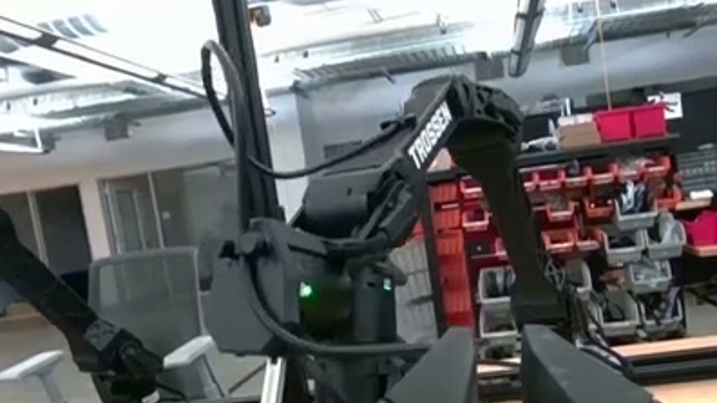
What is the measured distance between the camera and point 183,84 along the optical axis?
4591 millimetres

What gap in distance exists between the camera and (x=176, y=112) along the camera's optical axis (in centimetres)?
479.9

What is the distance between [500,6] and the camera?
13.461 ft

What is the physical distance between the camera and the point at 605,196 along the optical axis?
2123 millimetres

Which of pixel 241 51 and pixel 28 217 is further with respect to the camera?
pixel 28 217

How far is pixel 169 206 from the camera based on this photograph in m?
4.760

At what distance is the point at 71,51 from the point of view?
12.994 ft

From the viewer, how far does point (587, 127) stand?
2123mm

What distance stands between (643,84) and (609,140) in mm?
2552

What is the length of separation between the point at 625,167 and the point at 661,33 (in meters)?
2.787

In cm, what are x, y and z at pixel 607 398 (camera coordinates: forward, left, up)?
(6.8, -3.1, -2.5)

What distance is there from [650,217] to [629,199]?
10.2 cm

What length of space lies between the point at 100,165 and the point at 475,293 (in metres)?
3.511

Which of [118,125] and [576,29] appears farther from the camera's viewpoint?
[118,125]

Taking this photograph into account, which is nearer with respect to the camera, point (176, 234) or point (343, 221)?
point (343, 221)

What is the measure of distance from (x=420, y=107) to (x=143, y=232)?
4.609m

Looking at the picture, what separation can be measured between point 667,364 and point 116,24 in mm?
4023

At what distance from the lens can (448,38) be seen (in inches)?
172.71

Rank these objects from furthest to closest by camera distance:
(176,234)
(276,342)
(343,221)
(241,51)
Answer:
(176,234) > (241,51) > (343,221) > (276,342)

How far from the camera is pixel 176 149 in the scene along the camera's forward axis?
4.786 meters

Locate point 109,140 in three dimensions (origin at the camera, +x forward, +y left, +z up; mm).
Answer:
(4851, 1891, 460)

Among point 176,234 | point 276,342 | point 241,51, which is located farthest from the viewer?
point 176,234

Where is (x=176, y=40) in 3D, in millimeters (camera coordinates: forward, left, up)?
(4230, 1199, 1072)
